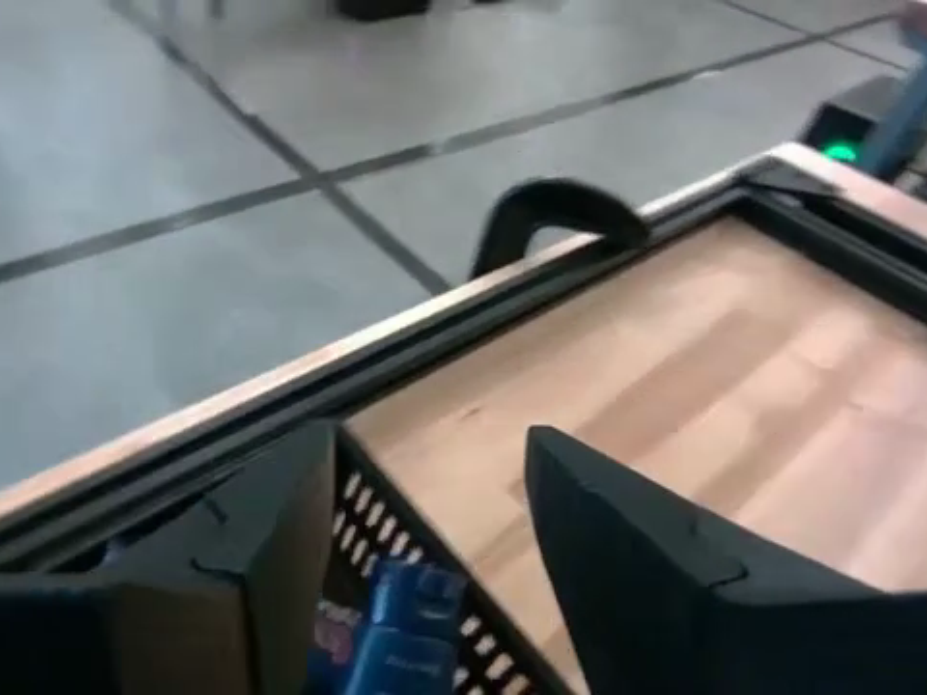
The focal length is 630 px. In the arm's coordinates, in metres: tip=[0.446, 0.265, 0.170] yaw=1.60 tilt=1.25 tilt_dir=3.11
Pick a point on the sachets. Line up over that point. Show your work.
Sachets: at (398, 628)
Where the gripper would land: (359, 680)
Gap right in the image ≈ 0.009 m
Gap up in the image ≈ 0.012 m
Image right, in the arm's axes = (cos(yaw), sin(yaw)) = (cos(1.60), sin(1.60)) = (-0.029, 1.000)
Image up, in the arm's axes = (-sin(yaw), cos(yaw)) = (-1.000, -0.029)
Move = gap right × image right + gap up × image up = 0.009 × (-0.029, 1.000) + 0.012 × (-1.000, -0.029) = (-0.012, 0.009) m
Target = tip + move = (0.446, 0.265) + (-0.012, 0.009) = (0.434, 0.274) m
Distance to move = √((-0.012)² + 0.009²) = 0.015 m
Lined up to begin with (within 0.02 m)? 0.015 < 0.02, so yes
